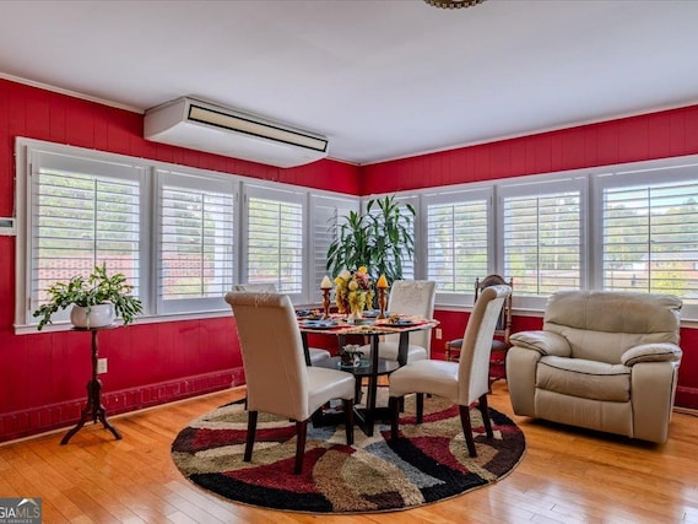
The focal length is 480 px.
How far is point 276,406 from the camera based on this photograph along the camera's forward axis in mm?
2807

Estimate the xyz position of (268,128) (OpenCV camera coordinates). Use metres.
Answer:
(-0.73, -1.20, 4.36)

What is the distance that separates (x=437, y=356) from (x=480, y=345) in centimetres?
258

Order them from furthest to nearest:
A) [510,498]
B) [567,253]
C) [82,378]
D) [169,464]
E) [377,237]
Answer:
[377,237], [567,253], [82,378], [169,464], [510,498]

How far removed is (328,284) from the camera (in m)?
3.73

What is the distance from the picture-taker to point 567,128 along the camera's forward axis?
463cm

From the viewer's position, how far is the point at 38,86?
3560 mm

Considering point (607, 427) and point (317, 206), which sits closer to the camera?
point (607, 427)

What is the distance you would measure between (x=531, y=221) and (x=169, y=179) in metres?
3.48

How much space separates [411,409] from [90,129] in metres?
3.40

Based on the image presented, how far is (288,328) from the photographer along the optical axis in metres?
2.65

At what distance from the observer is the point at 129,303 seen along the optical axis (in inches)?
139

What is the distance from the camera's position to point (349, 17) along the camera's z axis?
2580 mm

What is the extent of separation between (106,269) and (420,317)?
8.37 feet

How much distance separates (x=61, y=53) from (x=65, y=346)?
2.09 m

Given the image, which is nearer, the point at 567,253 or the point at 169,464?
the point at 169,464

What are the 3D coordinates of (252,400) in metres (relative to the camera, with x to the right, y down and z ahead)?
(-0.58, 0.83, 2.90)

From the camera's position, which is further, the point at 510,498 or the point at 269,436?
the point at 269,436

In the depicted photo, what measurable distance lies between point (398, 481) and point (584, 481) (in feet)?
3.40

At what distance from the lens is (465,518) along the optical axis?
7.51 feet

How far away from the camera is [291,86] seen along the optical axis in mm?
3610

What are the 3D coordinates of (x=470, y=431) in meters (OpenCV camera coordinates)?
(0.74, 1.04, 2.96)

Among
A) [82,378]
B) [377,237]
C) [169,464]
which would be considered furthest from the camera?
[377,237]
